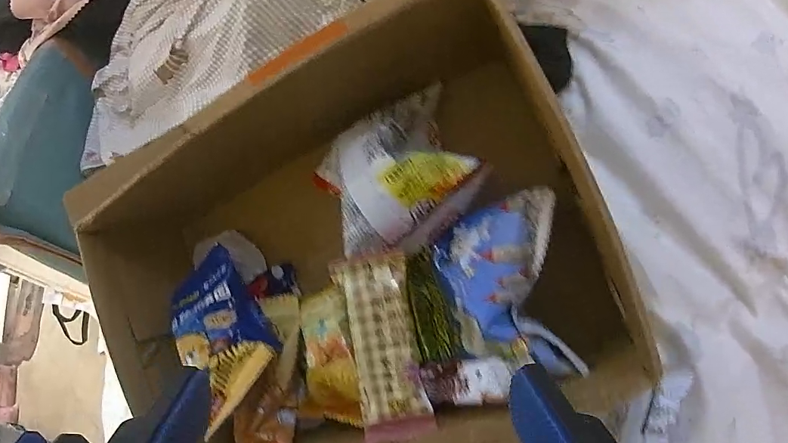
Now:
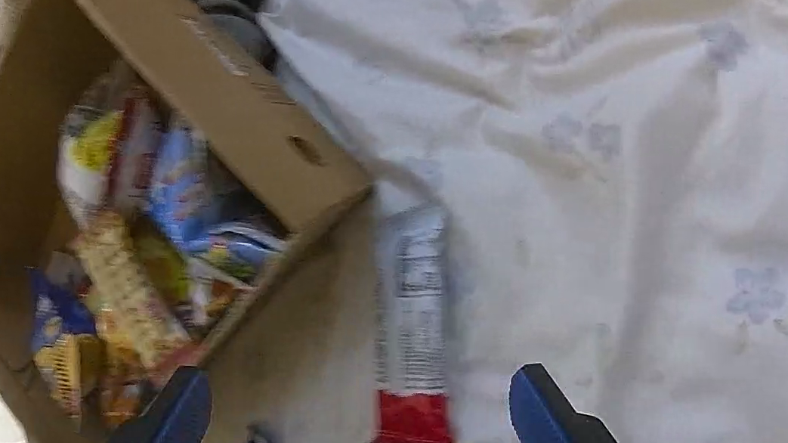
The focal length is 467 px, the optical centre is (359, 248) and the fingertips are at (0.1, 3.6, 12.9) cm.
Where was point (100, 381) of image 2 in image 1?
[258, 397]
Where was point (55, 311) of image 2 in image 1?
[229, 304]
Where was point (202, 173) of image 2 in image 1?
[526, 266]
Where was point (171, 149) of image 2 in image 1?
[502, 226]
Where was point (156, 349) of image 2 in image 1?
[390, 408]
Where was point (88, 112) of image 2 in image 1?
[397, 131]
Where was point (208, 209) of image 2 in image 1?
[517, 302]
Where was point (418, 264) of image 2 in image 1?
[664, 414]
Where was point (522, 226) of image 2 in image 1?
[739, 409]
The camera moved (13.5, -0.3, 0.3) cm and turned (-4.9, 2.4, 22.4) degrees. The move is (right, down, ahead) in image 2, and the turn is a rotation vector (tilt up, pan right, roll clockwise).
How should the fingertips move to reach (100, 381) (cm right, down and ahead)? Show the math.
Same point in image 1: (258, 397)
Lens distortion: too large to triangulate
Estimated depth ≈ 26.6 cm
Right of the camera ≈ -17.2 cm
Down from the camera ≈ 8.8 cm
From the fingertips = (right, down, depth) - fingertips = (-17.2, 8.8, 26.6) - (0.1, 3.6, 12.9) = (-17.3, 5.2, 13.7) cm
If I closed now, would that point be between the fingertips? no
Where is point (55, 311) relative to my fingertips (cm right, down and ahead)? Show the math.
Same point in image 1: (229, 304)
Lens distortion: too large to triangulate
Estimated depth ≈ 26.6 cm
Right of the camera ≈ -20.7 cm
Down from the camera ≈ 4.3 cm
From the fingertips = (right, down, depth) - fingertips = (-20.7, 4.3, 26.6) - (0.1, 3.6, 12.9) = (-20.8, 0.7, 13.7) cm
If I closed now, would that point be between the fingertips? no
